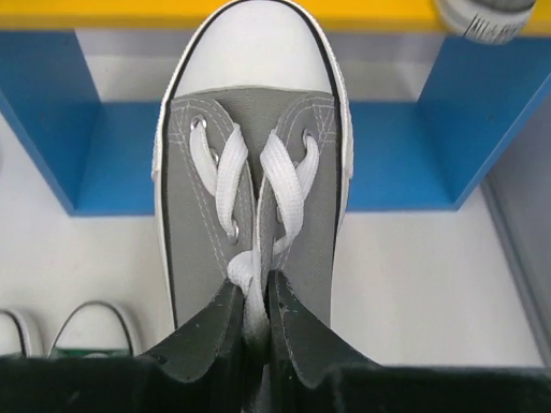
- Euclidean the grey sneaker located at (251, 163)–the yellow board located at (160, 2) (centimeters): 23.4
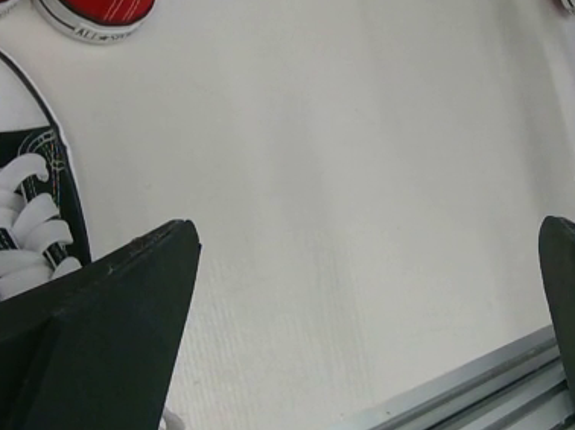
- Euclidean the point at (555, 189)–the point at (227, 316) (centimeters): 39.0
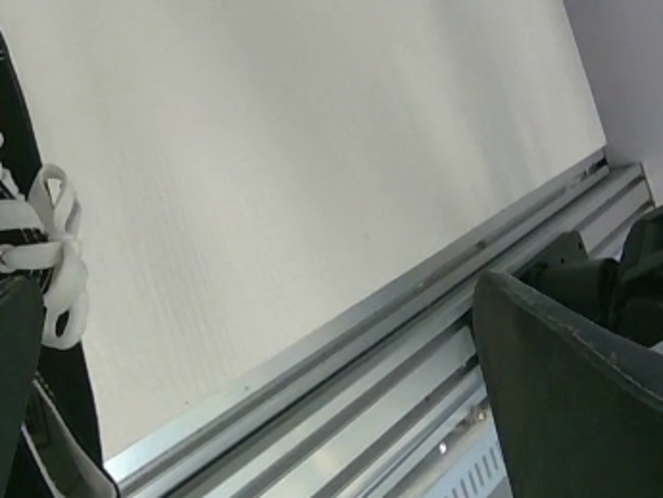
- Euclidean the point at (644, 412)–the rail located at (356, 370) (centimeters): 38.8
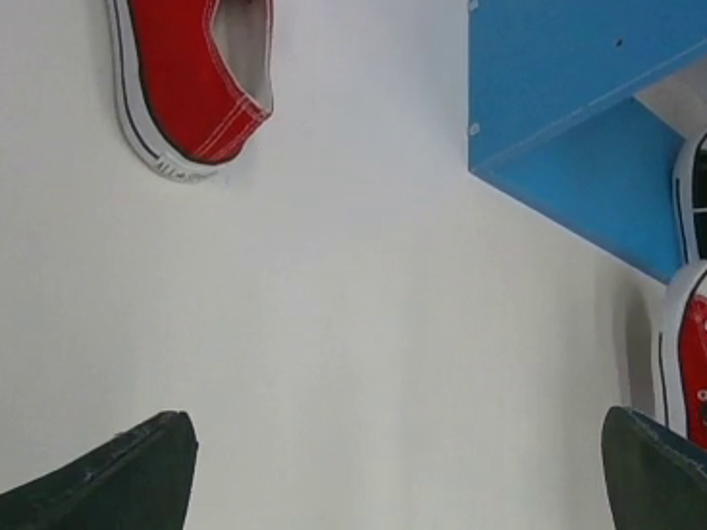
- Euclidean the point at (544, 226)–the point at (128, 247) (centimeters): 36.6
